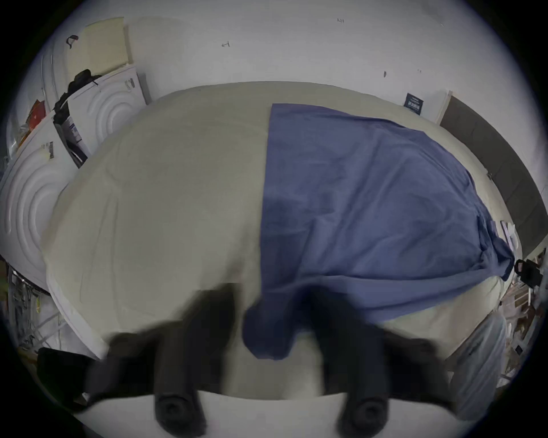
So how far away from us is the spot at pixel (186, 222) in this picture? (in cm) Answer in a sentence. It's 16.9 cm away.
How far is the spot at pixel (229, 143) from where the picture was taken? (in cm) Tell me briefly. About 25.0 cm.
Give me the depth of the spot at pixel (181, 106). (in cm) Tell me briefly. Somewhere near 44.4 cm.
closer one? the spot at pixel (228, 200) / the spot at pixel (235, 95)
Answer in a sentence. The spot at pixel (228, 200) is closer to the camera.
What's the distance to the spot at pixel (155, 239) from the camera position? (in cm) Tell me briefly. Somewhere near 15.9 cm.
